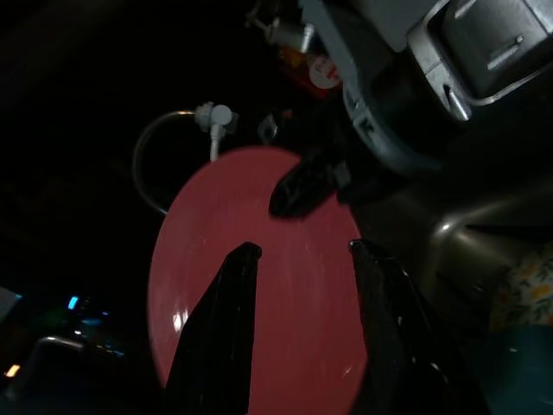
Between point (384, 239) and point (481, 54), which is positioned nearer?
point (481, 54)

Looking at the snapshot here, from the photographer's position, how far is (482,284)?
1.709ft

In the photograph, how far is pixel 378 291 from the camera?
82 millimetres

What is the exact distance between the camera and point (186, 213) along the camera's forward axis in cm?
31.1

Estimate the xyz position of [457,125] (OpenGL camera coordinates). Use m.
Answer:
(0.082, 0.035, -0.158)

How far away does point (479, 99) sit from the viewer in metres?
0.15

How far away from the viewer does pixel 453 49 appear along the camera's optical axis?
0.15m

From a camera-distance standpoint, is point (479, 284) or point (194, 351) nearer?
point (194, 351)

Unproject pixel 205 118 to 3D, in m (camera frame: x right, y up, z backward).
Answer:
(-0.101, 0.119, -0.493)

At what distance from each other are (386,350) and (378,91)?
0.14 metres

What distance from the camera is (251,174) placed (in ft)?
0.88

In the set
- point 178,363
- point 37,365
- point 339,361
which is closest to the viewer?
point 178,363

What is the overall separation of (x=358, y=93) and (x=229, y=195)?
0.14 m

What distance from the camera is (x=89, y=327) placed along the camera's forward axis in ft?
1.48

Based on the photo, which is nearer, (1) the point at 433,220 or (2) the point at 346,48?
(2) the point at 346,48

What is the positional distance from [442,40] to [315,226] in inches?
5.03

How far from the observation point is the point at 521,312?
39.4 cm

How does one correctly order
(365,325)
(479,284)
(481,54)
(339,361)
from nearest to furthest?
1. (365,325)
2. (481,54)
3. (339,361)
4. (479,284)

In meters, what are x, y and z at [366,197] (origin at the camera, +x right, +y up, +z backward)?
(0.051, 0.003, -0.202)

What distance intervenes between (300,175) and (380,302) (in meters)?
0.15

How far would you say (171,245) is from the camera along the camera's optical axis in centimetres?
31.6

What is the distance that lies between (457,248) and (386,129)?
0.50 m

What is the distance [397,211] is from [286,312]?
1.359 feet
